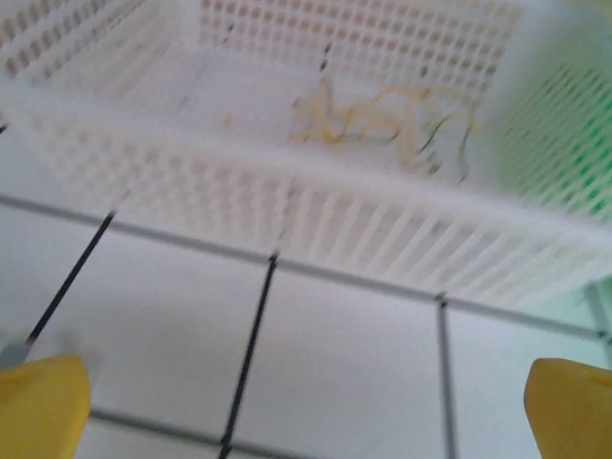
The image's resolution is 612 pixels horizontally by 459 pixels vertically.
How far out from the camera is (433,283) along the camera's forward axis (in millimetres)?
245

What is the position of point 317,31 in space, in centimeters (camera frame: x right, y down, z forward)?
(1.0, -16.5, 36.7)

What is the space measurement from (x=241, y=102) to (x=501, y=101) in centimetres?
21.2

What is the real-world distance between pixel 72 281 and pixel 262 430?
12.4 centimetres

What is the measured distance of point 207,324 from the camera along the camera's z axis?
0.223 metres

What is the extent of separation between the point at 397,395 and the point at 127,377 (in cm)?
12.7

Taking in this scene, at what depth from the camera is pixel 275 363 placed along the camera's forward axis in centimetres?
21.6

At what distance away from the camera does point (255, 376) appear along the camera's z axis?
0.689 feet

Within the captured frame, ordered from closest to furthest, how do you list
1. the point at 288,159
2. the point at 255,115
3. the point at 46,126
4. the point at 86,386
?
the point at 86,386
the point at 288,159
the point at 46,126
the point at 255,115

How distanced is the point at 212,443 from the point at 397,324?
111 mm

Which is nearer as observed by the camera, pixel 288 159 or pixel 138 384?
pixel 288 159

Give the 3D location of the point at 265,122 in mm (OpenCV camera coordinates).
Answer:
(-31, -81, 334)

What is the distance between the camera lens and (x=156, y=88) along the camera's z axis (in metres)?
0.335

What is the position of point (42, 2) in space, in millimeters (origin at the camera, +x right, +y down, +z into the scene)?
(-141, -121, 229)

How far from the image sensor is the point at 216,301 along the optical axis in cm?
23.3

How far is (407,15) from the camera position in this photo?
0.349m

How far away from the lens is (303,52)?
38.0cm

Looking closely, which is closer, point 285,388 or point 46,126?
point 46,126

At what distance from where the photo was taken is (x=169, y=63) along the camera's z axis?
0.356m

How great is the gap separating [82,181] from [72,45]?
0.093m

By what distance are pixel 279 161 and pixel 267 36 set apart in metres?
0.256

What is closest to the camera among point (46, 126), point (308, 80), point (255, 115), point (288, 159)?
point (288, 159)

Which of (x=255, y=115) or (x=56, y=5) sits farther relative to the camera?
(x=255, y=115)
